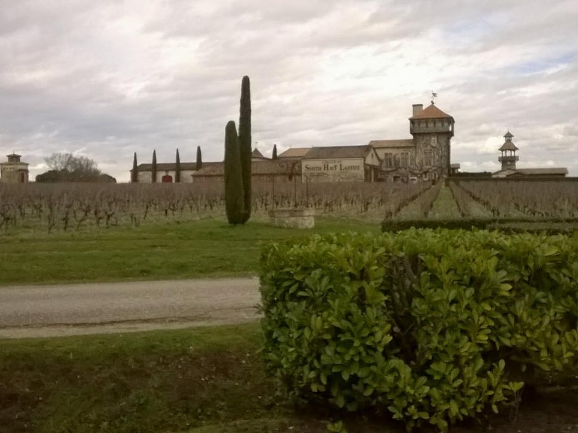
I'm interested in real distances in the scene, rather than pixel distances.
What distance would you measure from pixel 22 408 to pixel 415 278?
3.93m

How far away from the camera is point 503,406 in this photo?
451cm

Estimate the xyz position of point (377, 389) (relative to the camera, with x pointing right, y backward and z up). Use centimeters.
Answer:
(57, -407, -112)

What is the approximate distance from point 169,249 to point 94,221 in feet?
36.6

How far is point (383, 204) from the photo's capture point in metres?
34.7

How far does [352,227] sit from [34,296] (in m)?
14.8

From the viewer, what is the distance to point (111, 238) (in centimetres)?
1876

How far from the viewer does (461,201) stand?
32.7 meters

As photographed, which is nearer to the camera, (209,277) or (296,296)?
(296,296)

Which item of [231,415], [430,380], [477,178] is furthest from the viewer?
[477,178]

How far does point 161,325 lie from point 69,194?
25444 millimetres

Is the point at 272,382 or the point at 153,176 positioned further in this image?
the point at 153,176

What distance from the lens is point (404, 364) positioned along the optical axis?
160 inches

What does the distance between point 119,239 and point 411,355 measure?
14949mm

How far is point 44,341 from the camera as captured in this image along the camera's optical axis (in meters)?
6.86

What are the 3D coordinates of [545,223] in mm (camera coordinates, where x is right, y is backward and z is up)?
(6878, -16693, -177)

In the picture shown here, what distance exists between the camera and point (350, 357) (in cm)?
403

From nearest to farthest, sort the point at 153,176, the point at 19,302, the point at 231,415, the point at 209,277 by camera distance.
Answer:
the point at 231,415, the point at 19,302, the point at 209,277, the point at 153,176

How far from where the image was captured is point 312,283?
13.6 feet

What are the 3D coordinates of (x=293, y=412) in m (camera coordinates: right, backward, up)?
(0.04, -4.66, -1.45)

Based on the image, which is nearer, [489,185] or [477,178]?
[489,185]

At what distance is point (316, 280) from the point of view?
4.15 metres

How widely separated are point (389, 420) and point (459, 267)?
1186 millimetres
